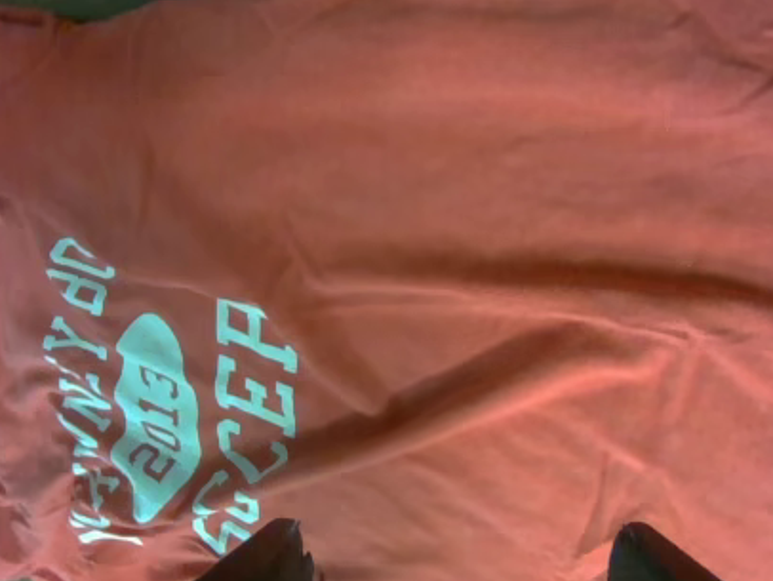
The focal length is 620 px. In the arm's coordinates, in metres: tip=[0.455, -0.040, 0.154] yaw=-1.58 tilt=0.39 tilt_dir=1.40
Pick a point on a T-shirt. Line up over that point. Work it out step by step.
T-shirt: at (469, 273)
Where the gripper would land: (619, 277)
Offset right in the picture ≈ -0.061 m
Offset up in the picture ≈ -0.006 m
Picture right, in the arm's axes = (cos(yaw), sin(yaw)) = (cos(-1.58), sin(-1.58)) = (-0.009, -1.000)
Picture up, in the arm's axes = (-sin(yaw), cos(yaw)) = (1.000, -0.009)
Move = offset right × picture right + offset up × picture up = -0.061 × (-0.009, -1.000) + (-0.006) × (1.000, -0.009) = (-0.005, 0.061) m
Target = tip + move = (0.455, -0.040) + (-0.005, 0.061) = (0.450, 0.021) m
Length of the move = √((-0.005)² + 0.061²) = 0.061 m
Lined up before the move (within 0.02 m)? 0.061 ≥ 0.02, so no
